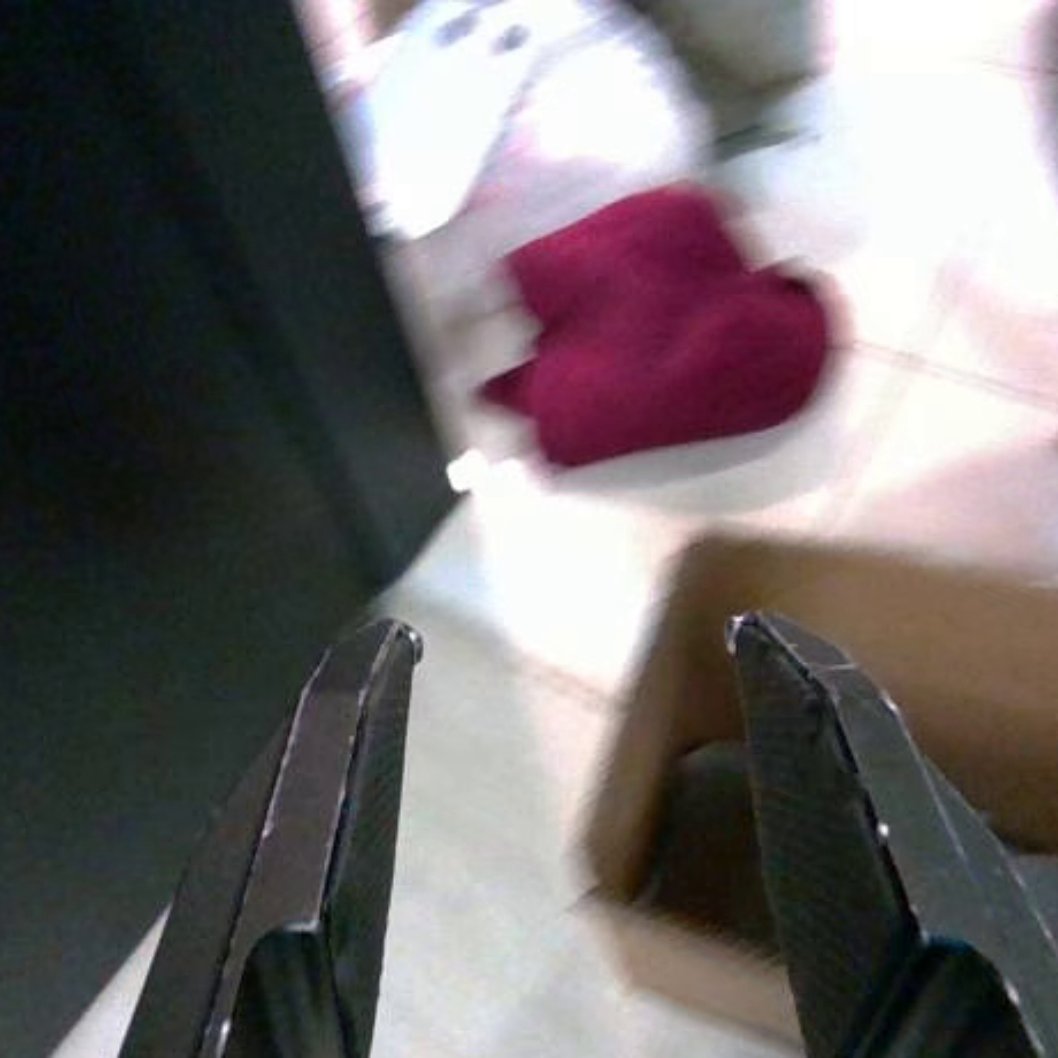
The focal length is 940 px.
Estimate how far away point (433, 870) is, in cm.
78.4
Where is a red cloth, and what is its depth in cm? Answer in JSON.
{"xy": [663, 334], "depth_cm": 89.1}
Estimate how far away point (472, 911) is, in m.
0.760
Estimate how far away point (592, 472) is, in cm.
97.8
